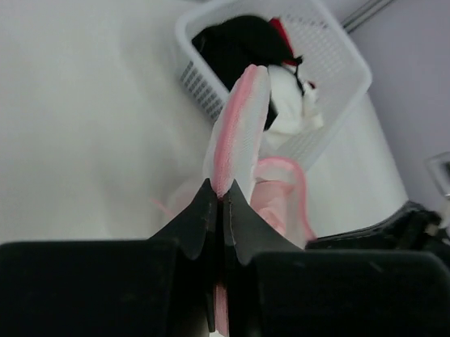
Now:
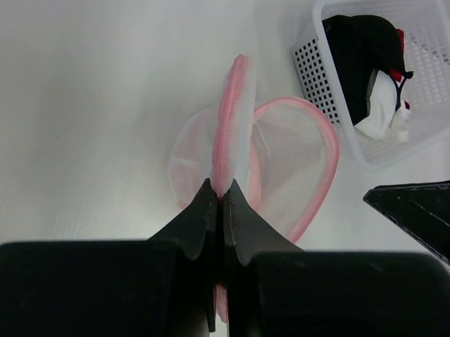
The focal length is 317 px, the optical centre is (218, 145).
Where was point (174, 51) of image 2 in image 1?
[40, 130]
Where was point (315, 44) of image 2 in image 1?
[194, 66]
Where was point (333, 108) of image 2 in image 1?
hidden
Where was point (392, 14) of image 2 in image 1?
[264, 4]
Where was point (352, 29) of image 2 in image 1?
[226, 37]
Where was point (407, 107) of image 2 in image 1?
[312, 87]
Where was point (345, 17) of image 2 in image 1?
[214, 27]
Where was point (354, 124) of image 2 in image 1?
[267, 128]
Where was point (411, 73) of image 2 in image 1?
[300, 58]
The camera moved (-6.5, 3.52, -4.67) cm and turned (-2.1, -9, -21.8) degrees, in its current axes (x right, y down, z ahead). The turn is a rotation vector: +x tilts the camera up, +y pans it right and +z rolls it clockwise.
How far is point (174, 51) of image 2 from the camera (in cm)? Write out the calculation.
Same point in image 1: (40, 130)
Lens distortion: small
With the camera's turn undone = (40, 130) rotated by (2.1, 9, 21.8) degrees = (118, 68)
Disparity in x = 118 - 174 = -56 px
Pixels from centre = 118 - 218 = -100 px
Depth = (focal length * move right - pixels from centre * move ahead) / disparity = (317 * (-6.5) - (-100) * (-4.67)) / (-56) = (-2060.5 - 467) / (-56) = -2527.5 / (-56) = 45.1 cm
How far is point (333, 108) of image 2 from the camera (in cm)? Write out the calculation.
Same point in image 1: hidden, so can't triangulate
Estimated depth ≈ 46.9 cm
